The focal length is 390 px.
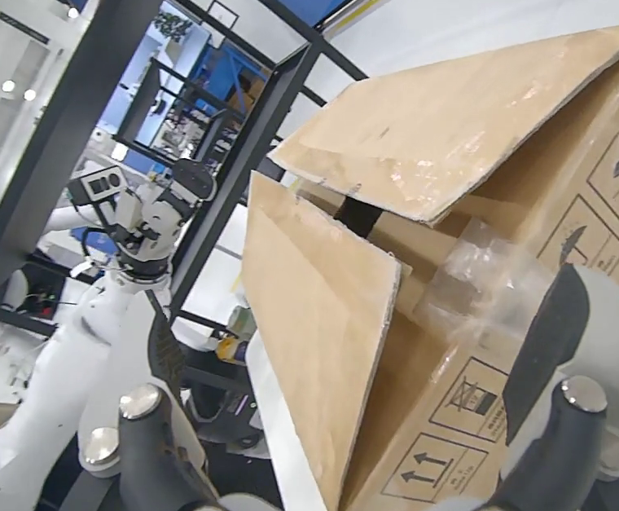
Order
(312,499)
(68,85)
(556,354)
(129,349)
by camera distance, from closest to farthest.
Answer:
1. (556,354)
2. (129,349)
3. (312,499)
4. (68,85)

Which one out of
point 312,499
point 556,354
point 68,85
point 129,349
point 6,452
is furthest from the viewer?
point 68,85

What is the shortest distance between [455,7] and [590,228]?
2.312 m

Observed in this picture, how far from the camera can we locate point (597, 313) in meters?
0.072

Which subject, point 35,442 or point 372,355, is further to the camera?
point 35,442

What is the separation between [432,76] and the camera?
0.240m

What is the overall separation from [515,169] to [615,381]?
0.356ft

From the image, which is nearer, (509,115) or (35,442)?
(509,115)

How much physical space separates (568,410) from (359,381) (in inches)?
3.61

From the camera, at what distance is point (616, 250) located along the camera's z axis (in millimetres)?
155

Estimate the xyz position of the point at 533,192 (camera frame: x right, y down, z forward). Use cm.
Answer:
(8.7, -2.3, 14.2)

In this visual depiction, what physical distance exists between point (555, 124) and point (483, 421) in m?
0.132

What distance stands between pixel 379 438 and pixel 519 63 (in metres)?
0.181

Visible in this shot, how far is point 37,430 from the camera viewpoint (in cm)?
54.0

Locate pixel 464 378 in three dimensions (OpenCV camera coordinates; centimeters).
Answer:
(6.1, 5.1, 15.2)

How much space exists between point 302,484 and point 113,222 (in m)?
0.401

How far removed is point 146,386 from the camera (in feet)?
0.284

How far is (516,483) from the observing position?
0.060m

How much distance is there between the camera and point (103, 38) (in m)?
0.719

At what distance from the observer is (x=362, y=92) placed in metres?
0.330

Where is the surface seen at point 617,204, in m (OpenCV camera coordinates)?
(0.129, -0.020, 0.146)

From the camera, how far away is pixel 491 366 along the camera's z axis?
15.4cm

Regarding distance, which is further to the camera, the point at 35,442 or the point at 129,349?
the point at 35,442
